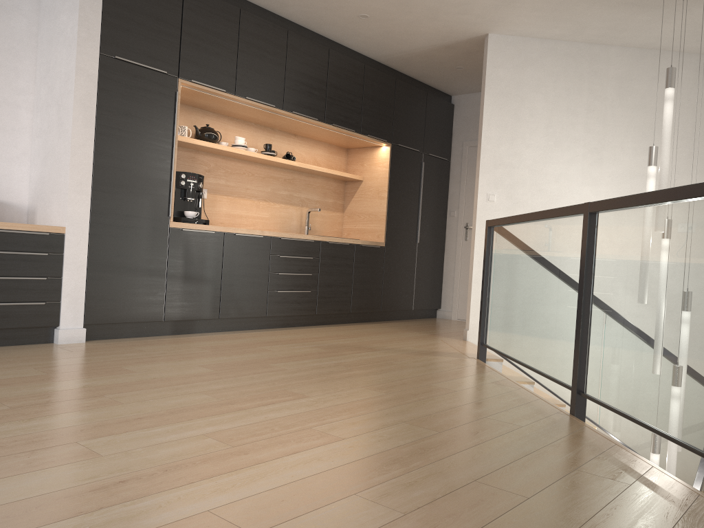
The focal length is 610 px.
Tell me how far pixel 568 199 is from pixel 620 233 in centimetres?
297

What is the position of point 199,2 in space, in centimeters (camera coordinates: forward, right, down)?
(455, -114, -195)

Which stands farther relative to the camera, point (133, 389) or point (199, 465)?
point (133, 389)

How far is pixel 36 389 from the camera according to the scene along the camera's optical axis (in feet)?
8.87

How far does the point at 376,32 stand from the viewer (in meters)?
5.48

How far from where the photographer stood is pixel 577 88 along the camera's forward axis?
213 inches

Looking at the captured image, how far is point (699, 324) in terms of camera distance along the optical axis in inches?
80.2

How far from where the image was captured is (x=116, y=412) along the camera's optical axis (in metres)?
2.43

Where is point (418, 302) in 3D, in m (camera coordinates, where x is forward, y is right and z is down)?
(7.01, 0.76, 0.45)

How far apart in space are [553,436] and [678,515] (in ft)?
2.48

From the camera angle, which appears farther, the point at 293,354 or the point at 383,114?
the point at 383,114

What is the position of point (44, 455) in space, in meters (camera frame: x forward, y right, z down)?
(1.89, -0.96, 0.59)

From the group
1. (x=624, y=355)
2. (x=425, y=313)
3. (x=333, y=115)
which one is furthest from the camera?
(x=425, y=313)

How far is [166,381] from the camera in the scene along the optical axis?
9.90ft

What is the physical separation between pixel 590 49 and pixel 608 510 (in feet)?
15.4

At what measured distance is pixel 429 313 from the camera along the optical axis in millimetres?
7293

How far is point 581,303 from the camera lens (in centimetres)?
284

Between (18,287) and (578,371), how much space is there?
3.21 m

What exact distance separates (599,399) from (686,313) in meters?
0.71

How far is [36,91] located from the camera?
4236mm

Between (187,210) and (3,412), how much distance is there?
8.61 feet

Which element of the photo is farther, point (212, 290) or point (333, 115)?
point (333, 115)

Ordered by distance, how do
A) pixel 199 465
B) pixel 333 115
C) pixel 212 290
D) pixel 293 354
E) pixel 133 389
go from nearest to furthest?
1. pixel 199 465
2. pixel 133 389
3. pixel 293 354
4. pixel 212 290
5. pixel 333 115
